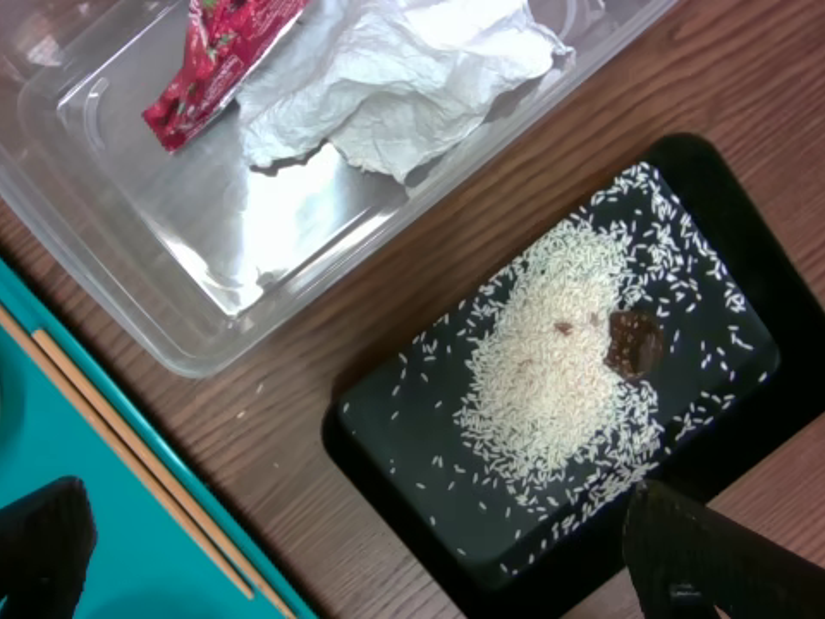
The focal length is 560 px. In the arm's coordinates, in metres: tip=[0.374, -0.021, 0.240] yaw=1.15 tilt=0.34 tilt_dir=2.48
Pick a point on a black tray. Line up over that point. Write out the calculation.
Black tray: at (801, 351)
Spot straight below the gripper: (324, 324)
Offset right in the image ≈ 0.298 m
Offset up in the image ≈ -0.017 m
Image right, in the arm's axes = (cos(yaw), sin(yaw)) = (cos(1.15), sin(1.15)) = (0.408, 0.913)
Image up, in the arm's axes = (-sin(yaw), cos(yaw)) = (-0.913, 0.408)
Move = offset right × image right + offset up × image up = 0.298 × (0.408, 0.913) + (-0.017) × (-0.913, 0.408) = (0.137, 0.265) m
Target = tip + move = (0.374, -0.021) + (0.137, 0.265) = (0.511, 0.244) m
Length of the move = √(0.137² + 0.265²) = 0.298 m
Lined up before moving (within 0.02 m)? 0.298 ≥ 0.02, so no
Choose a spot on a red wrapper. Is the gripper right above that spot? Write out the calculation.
Red wrapper: at (186, 105)
Spot straight below the gripper: (324, 324)
Offset right in the image ≈ -0.074 m
Offset up in the image ≈ 0.121 m
Image right, in the arm's axes = (cos(yaw), sin(yaw)) = (cos(1.15), sin(1.15)) = (0.408, 0.913)
Image up, in the arm's axes = (-sin(yaw), cos(yaw)) = (-0.913, 0.408)
Move = offset right × image right + offset up × image up = -0.074 × (0.408, 0.913) + 0.121 × (-0.913, 0.408) = (-0.141, -0.018) m
Target = tip + move = (0.374, -0.021) + (-0.141, -0.018) = (0.233, -0.039) m
Length of the move = √((-0.141)² + (-0.018)²) = 0.142 m
Lined up (within 0.02 m)? 0.142 ≥ 0.02, so no
